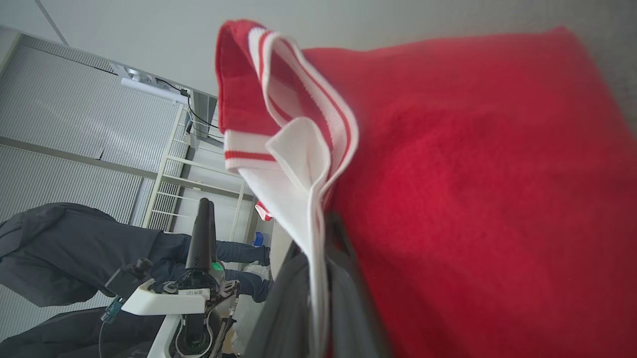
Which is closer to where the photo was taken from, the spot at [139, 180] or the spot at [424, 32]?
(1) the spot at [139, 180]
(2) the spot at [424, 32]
2
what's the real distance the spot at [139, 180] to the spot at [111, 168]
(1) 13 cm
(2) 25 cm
2
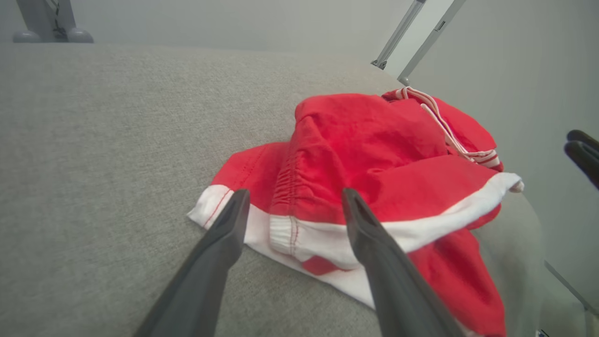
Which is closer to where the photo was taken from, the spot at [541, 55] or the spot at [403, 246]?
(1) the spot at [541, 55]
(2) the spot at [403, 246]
2
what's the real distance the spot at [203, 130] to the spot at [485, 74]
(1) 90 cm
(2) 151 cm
1
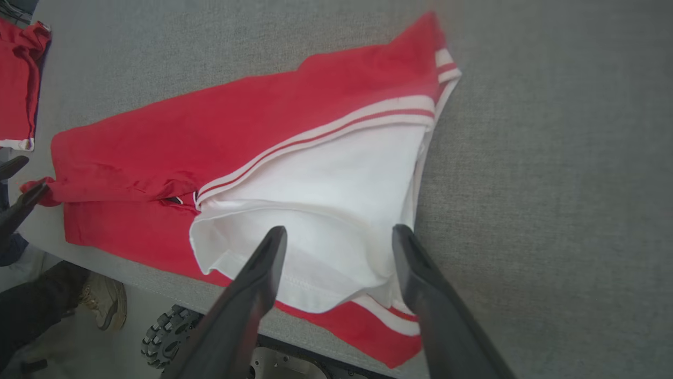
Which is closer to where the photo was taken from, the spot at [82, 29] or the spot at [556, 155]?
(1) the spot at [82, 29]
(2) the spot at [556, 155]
2
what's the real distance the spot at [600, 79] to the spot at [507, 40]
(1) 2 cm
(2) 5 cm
2
